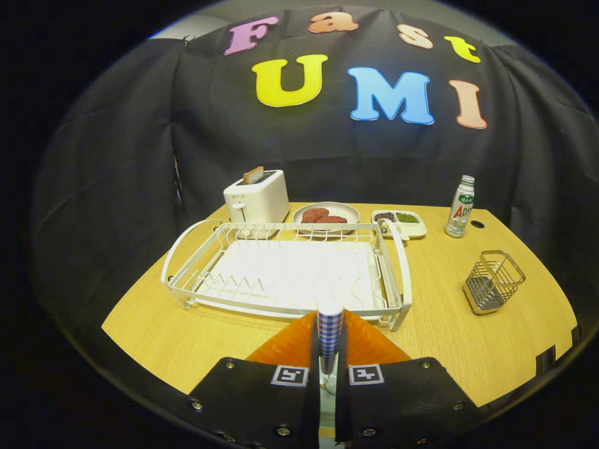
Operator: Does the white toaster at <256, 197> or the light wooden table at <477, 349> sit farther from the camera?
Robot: The white toaster.
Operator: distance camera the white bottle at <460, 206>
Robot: About 41.9 cm.
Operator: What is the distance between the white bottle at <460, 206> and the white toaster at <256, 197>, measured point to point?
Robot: About 53.0 cm.
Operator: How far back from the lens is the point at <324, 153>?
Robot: About 75.9 cm.
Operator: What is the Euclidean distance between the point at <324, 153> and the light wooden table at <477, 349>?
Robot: About 82.4 cm.
